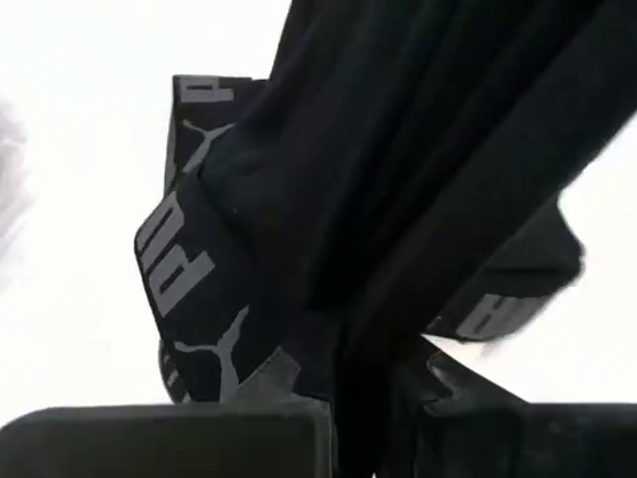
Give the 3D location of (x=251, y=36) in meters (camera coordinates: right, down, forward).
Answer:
(-0.042, -0.126, 0.267)

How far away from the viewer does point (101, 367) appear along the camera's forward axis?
0.16 meters

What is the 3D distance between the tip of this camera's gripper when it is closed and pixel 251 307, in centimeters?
2.7

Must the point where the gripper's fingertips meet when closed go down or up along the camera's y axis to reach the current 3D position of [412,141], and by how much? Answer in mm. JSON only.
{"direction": "up", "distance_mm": 39}

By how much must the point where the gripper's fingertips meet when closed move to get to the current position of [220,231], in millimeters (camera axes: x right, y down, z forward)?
(-36, -22, 17)

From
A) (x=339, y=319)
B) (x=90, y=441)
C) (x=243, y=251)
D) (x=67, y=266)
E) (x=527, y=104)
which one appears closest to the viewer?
(x=90, y=441)

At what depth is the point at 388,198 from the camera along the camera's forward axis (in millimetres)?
88

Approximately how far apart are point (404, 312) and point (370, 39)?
58mm

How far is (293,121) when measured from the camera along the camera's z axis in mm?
118

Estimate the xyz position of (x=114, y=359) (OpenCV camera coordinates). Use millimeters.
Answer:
(-77, 46, 160)

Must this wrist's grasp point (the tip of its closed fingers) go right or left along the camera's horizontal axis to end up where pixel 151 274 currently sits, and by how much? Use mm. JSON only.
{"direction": "left", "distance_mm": 61}

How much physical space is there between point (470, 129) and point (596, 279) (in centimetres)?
19.8

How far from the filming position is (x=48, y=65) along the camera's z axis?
222 mm

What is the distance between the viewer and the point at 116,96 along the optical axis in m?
0.22

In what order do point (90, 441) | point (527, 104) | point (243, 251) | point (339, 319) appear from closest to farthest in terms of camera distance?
point (90, 441) → point (527, 104) → point (339, 319) → point (243, 251)

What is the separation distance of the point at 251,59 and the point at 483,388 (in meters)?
0.24

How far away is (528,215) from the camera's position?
0.230 ft

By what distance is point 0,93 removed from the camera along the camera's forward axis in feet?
0.68

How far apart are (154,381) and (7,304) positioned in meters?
0.07

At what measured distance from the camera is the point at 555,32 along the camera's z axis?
63 mm

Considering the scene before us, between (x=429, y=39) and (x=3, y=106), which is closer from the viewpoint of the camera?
(x=429, y=39)

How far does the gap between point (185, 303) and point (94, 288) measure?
0.218 ft

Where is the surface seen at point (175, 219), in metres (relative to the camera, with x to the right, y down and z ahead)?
(-0.046, -0.006, 0.137)

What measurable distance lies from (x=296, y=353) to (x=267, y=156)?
66 millimetres

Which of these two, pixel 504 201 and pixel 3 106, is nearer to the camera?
pixel 504 201

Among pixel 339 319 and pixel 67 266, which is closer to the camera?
pixel 339 319

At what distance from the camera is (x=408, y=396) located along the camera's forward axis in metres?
0.06
